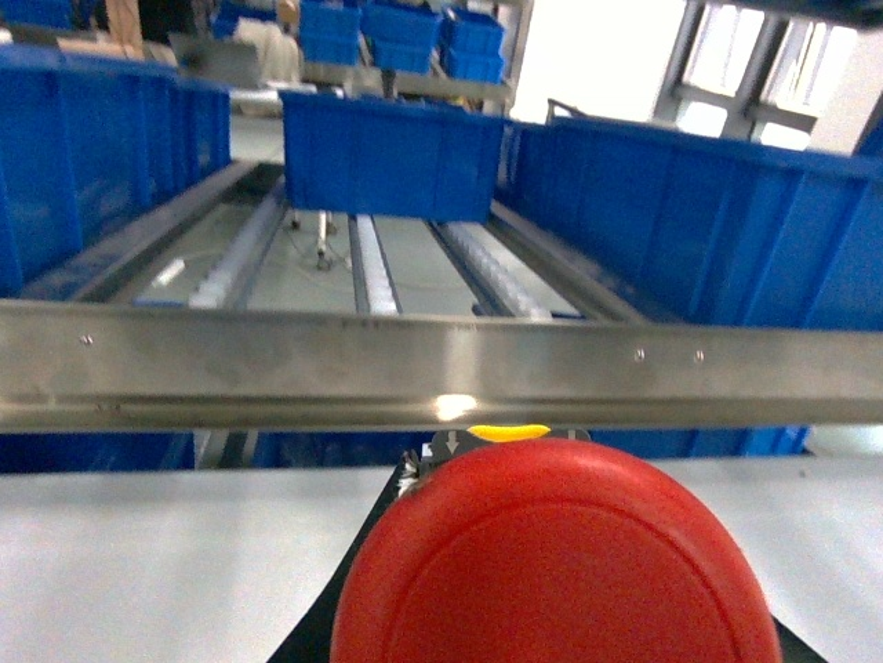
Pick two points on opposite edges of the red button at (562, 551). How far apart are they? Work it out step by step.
Real size ≈ 5.0 cm
Opposite edges: (359, 551), (740, 551)
Apparent size = 740 − 359 = 381 px
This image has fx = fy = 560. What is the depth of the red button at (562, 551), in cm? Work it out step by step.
Depth = focal length × real size ÷ apparent size = 560 × 5.0 ÷ 381 = 7.3 cm
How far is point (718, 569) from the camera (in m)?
0.069
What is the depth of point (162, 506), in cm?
44.2
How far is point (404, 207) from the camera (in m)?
0.861
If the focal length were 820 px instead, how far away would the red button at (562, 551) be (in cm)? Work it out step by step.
Depth = focal length × real size ÷ apparent size = 820 × 5.0 ÷ 381 = 10.8 cm
